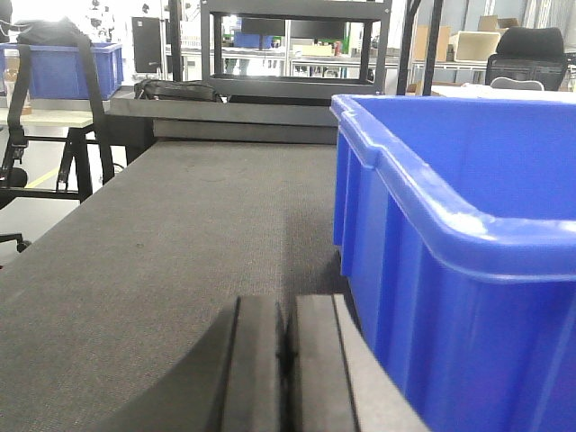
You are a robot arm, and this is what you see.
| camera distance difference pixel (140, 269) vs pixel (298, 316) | 37.7 cm. |
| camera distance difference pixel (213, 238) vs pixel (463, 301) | 37.0 cm. |
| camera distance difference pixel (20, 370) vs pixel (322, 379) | 25.3 cm. |
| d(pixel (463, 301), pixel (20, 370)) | 31.5 cm. |
